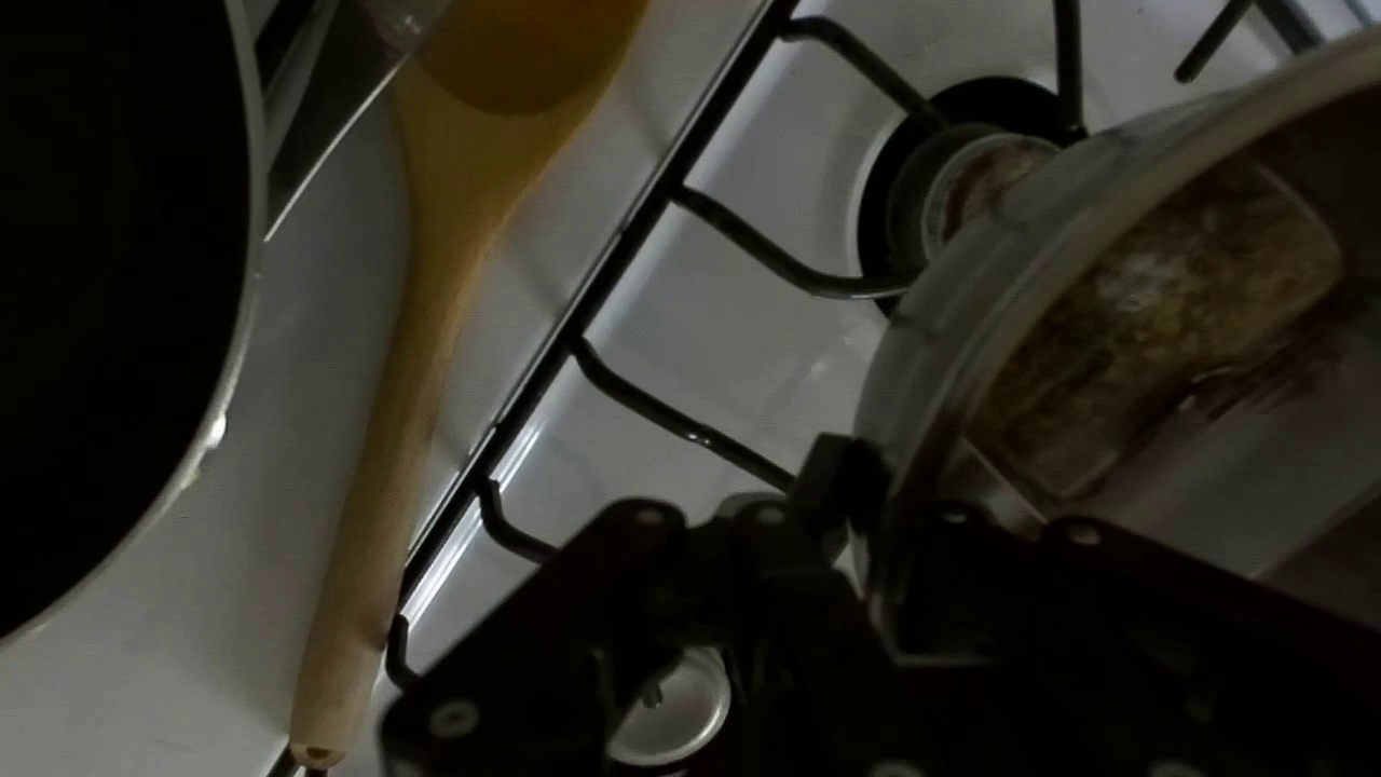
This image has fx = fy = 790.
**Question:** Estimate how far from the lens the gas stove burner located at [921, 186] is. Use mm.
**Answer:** About 282 mm.

